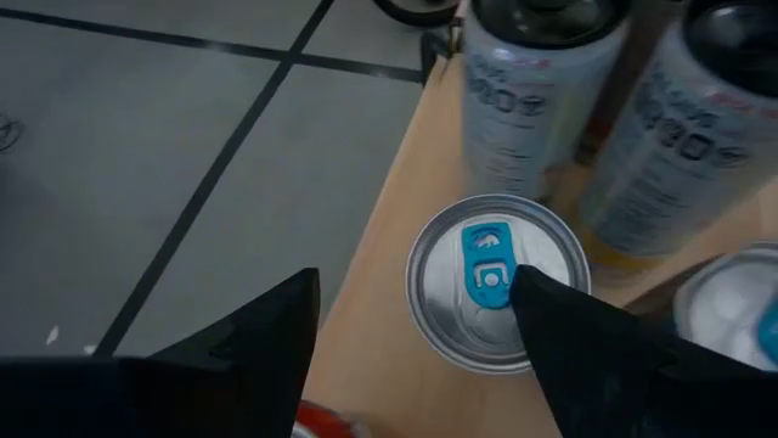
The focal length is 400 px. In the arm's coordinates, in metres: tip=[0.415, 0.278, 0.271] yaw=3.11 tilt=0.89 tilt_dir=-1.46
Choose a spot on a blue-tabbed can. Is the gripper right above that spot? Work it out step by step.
Blue-tabbed can: pixel (499, 282)
Going straight down, the gripper lands at: (429, 296)
Error right in the image ≈ 0.019 m
Error up in the image ≈ 0.002 m
Image right, in the arm's axes = (cos(yaw), sin(yaw)) = (cos(3.11), sin(3.11)) = (-1.000, 0.032)
Image up, in the arm's axes = (-sin(yaw), cos(yaw)) = (-0.032, -1.000)
Move = error right × image right + error up × image up = 0.019 × (-1.000, 0.032) + 0.002 × (-0.032, -1.000) = (-0.019, -0.001) m
New position = tip + move = (0.415, 0.278) + (-0.019, -0.001) = (0.396, 0.277) m
Distance to move = √((-0.019)² + (-0.001)²) = 0.019 m
Lined up (within 0.02 m)? 0.019 < 0.02, so yes
